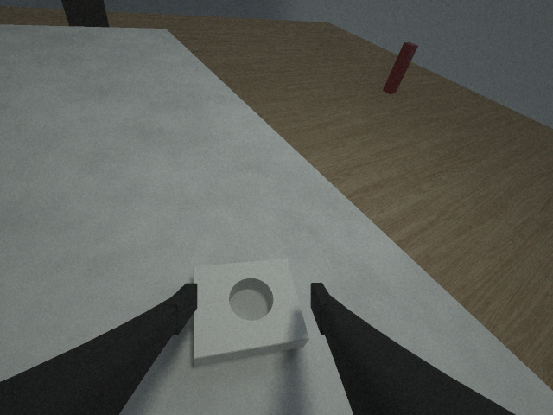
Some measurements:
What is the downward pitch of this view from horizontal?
45°
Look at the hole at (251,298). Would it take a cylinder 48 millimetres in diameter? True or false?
false
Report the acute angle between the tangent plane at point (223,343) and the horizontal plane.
0°
